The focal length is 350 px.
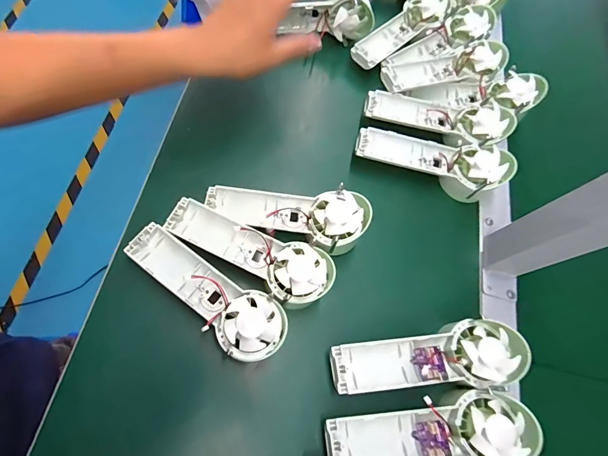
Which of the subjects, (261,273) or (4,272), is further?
(4,272)

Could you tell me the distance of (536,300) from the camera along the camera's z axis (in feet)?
1.489

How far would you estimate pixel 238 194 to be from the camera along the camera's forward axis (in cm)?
39.1

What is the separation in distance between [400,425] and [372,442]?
0.030 m

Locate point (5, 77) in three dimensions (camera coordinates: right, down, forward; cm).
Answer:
(-25.3, -12.8, 27.2)

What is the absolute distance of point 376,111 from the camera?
0.458 meters

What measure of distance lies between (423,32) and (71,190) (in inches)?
44.96

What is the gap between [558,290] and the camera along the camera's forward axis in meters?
0.461

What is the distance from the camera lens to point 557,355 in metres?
0.418

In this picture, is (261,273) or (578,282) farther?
(578,282)

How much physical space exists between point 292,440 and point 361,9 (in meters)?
0.541

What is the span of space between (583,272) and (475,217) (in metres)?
0.144

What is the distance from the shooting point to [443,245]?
1.625ft

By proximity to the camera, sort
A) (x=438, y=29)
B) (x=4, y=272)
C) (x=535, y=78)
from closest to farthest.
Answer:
(x=535, y=78), (x=438, y=29), (x=4, y=272)

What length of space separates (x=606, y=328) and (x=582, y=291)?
0.044 meters

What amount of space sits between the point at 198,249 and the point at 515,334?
1.019 ft

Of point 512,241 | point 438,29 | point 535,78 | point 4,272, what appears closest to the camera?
point 512,241

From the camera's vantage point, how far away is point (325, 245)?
367mm

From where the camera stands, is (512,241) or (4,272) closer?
(512,241)

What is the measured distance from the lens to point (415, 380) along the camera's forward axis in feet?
1.115

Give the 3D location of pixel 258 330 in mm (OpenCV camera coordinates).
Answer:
(-41, 91, 309)

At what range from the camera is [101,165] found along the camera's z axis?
1.122 meters

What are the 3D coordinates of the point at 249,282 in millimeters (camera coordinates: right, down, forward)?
(-54, 54, 343)
